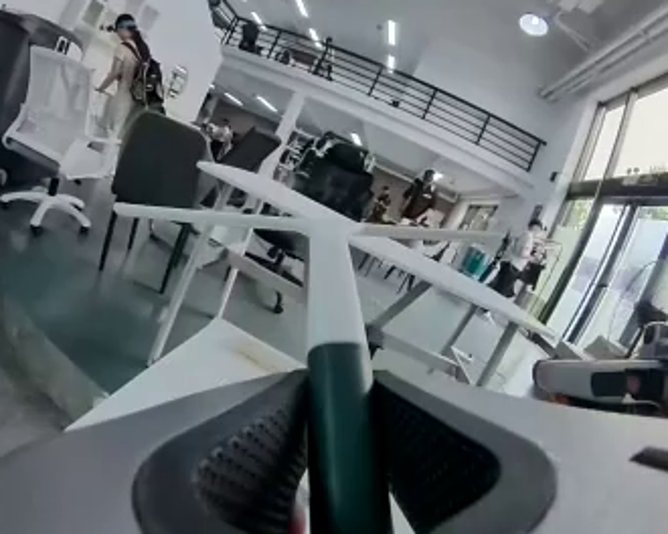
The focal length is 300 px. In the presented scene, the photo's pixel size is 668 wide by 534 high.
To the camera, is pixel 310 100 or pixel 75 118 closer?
pixel 75 118

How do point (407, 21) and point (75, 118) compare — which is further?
point (407, 21)

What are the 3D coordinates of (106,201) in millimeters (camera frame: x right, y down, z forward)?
(-1723, -452, 1951)

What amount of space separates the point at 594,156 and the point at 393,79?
4137 mm

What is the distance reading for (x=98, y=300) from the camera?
1102 millimetres

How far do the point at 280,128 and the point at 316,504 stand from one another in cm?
639.4

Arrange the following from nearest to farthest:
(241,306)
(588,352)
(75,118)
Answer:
(75,118)
(241,306)
(588,352)

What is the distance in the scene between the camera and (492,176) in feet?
18.079

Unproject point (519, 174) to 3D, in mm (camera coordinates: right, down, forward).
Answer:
(3709, -1752, 5349)

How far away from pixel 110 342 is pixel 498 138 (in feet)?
22.239

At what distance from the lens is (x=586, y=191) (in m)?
3.999

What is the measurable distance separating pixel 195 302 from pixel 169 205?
0.533m

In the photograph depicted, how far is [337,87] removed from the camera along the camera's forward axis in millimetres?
5340

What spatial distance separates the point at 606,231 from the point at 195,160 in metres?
4.846

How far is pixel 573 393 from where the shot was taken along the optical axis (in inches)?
8.00

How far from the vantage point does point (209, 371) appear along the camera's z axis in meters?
0.514

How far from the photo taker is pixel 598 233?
351.4 centimetres

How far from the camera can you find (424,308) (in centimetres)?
332.3

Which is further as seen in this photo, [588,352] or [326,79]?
[326,79]

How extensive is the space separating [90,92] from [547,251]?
219.84 inches

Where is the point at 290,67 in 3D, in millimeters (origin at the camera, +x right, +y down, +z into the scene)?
(-888, -4005, 5321)

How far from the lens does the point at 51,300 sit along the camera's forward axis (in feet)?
3.086

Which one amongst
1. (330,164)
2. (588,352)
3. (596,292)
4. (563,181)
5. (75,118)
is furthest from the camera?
(563,181)
